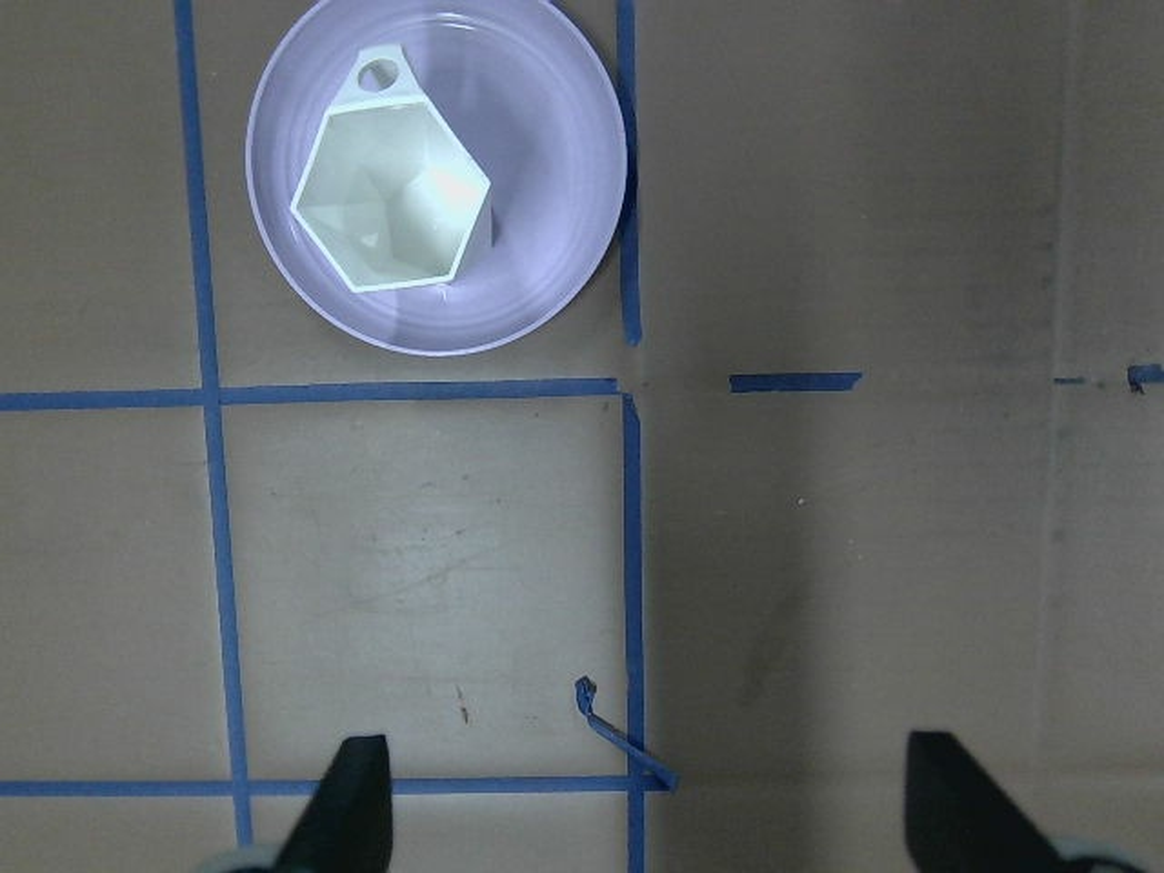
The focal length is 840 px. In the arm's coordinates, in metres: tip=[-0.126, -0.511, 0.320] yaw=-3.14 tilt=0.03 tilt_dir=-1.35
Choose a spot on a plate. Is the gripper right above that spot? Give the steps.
Plate: pixel (506, 68)
Where the gripper would land: (617, 493)
Error right in the picture: about -0.057 m
Error up in the picture: about 0.236 m
Picture right, in the arm's axes = (cos(yaw), sin(yaw)) = (cos(-3.14), sin(-3.14)) = (-1.000, -0.002)
Picture up, in the arm's axes = (-sin(yaw), cos(yaw)) = (0.002, -1.000)
Move = error right * picture right + error up * picture up = -0.057 * (-1.000, -0.002) + 0.236 * (0.002, -1.000) = (0.057, -0.236) m
Goal = tip + move = (-0.126, -0.511) + (0.057, -0.236) = (-0.069, -0.747) m
Length of the move = sqrt(0.057^2 + (-0.236)^2) = 0.243 m
Lined up (within 0.02 m)? 0.243 >= 0.02, so no
